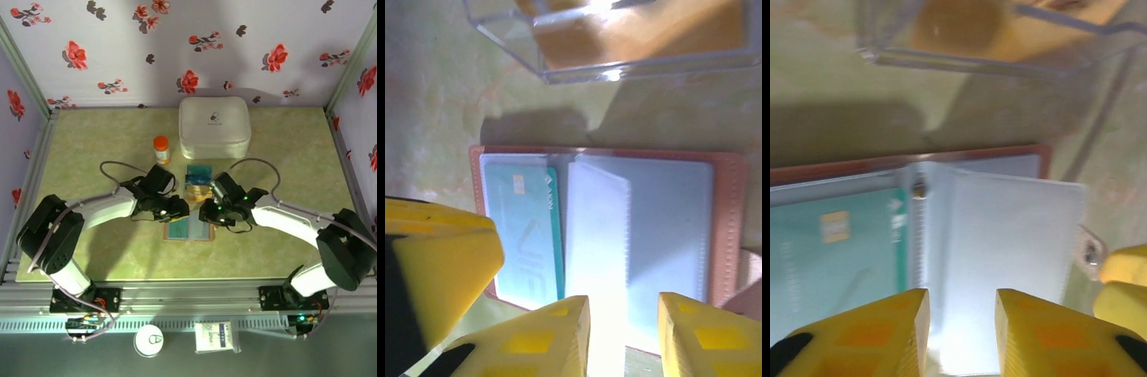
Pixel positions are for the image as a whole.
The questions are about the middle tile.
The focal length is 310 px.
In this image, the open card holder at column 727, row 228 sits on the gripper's right.
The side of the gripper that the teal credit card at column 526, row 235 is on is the left.
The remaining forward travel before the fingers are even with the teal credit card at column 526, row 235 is 78 mm.
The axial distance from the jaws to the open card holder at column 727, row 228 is 44 mm.
